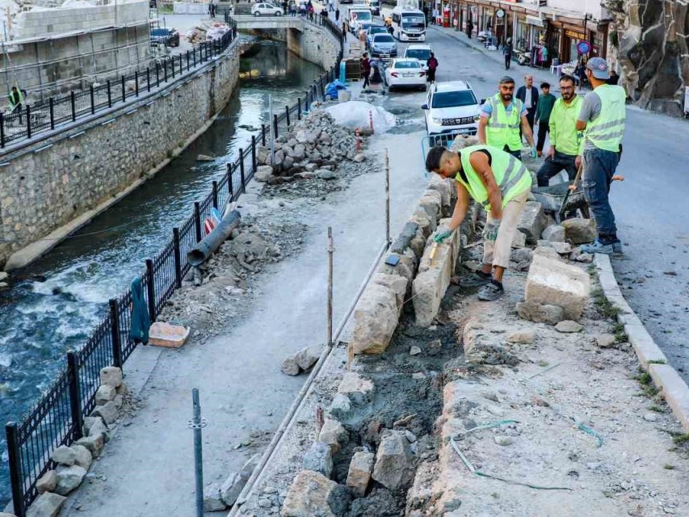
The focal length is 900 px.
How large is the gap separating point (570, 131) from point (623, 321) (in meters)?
4.31

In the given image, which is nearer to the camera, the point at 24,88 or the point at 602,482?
the point at 602,482

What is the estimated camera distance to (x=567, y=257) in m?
10.2

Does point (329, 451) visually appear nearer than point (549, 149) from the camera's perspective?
Yes

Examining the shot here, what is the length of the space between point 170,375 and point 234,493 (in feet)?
12.5

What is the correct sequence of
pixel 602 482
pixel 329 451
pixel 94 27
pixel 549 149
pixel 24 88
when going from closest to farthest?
pixel 602 482 < pixel 329 451 < pixel 549 149 < pixel 24 88 < pixel 94 27

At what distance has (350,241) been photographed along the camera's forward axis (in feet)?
56.0

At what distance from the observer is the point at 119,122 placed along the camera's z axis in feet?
89.5

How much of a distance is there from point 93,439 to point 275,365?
2.90m

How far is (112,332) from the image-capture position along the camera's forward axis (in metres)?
12.1

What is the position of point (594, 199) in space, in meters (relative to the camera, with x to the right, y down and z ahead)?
(2.76, -0.65, 9.97)

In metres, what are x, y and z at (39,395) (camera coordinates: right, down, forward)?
(-4.74, 2.13, 14.12)

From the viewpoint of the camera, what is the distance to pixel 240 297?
1482 centimetres

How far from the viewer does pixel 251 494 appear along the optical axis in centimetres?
742

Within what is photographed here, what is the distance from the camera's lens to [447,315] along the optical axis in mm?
9059

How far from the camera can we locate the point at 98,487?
9639 mm

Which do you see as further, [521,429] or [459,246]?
[459,246]

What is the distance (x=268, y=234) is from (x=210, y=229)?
3.70ft

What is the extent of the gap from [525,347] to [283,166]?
15.7 m

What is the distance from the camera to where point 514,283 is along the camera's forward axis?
9636 mm

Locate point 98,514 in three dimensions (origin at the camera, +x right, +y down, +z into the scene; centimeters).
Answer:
(-248, 258, 913)

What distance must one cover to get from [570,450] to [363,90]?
1190 inches

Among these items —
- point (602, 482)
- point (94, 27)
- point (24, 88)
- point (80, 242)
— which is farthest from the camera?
point (94, 27)
